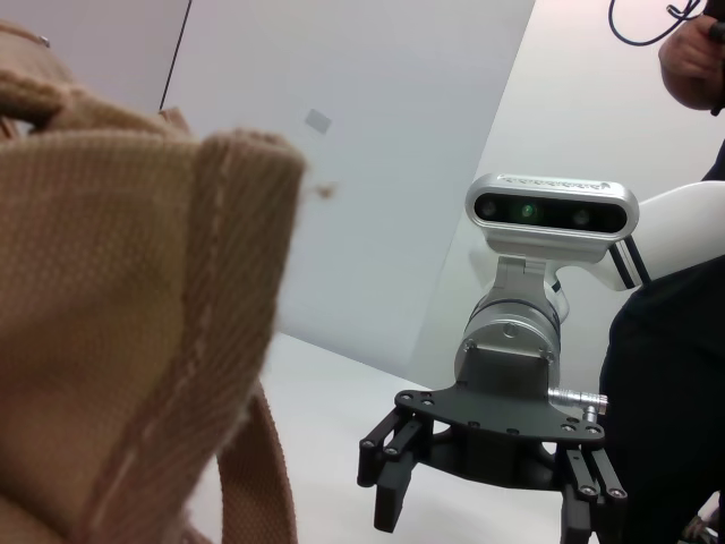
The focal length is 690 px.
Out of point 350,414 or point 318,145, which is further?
point 318,145

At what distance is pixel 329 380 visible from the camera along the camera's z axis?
0.69 metres

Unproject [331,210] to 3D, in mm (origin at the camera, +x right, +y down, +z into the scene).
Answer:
(-30, -83, 877)

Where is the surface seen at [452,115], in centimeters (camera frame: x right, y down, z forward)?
(11.9, -19.6, 84.5)

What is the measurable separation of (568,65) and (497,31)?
654 millimetres

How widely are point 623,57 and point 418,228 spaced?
0.80 m

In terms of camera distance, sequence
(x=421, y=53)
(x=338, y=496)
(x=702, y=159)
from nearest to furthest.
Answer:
(x=338, y=496) < (x=421, y=53) < (x=702, y=159)

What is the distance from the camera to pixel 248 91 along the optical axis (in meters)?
0.88

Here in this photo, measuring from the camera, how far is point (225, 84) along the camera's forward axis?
882 mm

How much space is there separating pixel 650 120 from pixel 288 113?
0.86 metres

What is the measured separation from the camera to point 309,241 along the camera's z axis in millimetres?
884

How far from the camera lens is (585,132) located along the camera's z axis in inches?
55.88

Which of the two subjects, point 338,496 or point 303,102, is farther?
point 303,102

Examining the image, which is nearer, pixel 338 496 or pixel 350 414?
pixel 338 496

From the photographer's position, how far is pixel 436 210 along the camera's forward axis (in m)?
0.86

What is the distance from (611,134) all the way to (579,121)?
0.222 ft

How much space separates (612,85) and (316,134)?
80.2 centimetres

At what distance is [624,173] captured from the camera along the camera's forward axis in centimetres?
141.3

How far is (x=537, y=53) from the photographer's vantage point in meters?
1.42

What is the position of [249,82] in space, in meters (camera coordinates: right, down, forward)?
(-0.133, -0.245, 0.878)

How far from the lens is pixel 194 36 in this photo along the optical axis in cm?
88.0

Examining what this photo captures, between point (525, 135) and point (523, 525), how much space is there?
1.09 m

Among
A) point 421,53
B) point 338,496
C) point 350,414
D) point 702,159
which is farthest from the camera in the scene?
point 702,159
